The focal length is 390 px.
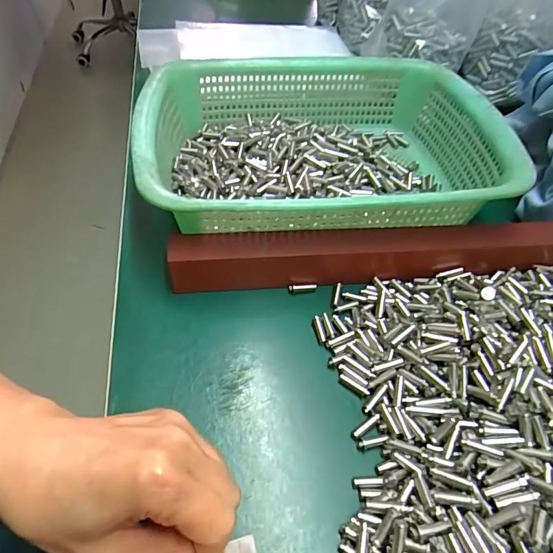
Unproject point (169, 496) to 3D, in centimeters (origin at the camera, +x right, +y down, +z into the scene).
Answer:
(-4.3, 8.8, 15.8)

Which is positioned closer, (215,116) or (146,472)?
(146,472)

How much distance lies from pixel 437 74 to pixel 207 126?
235 millimetres

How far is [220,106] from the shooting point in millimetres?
414

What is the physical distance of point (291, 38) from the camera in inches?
22.37

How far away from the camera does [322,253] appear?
0.284m

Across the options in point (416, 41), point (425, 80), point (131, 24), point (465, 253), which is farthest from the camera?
point (131, 24)

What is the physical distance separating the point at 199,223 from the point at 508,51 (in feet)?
1.420

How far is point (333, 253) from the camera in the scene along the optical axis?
0.286m

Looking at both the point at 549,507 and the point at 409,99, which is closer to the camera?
the point at 549,507

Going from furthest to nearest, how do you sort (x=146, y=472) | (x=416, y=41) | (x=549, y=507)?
(x=416, y=41) → (x=549, y=507) → (x=146, y=472)

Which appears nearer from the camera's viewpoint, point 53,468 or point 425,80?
point 53,468

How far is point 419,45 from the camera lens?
0.456 m

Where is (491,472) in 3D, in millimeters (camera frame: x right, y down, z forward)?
(113, 103, 207)

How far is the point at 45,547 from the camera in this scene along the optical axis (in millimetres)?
163

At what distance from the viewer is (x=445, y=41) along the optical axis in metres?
0.455

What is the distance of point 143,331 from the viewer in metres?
0.277

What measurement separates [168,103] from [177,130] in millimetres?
25

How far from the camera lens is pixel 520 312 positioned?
0.856 feet

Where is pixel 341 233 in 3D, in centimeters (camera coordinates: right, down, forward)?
(5.0, -3.3, 30.2)

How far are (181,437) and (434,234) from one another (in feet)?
0.769

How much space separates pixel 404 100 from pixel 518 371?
305 mm

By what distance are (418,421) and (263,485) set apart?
98 millimetres
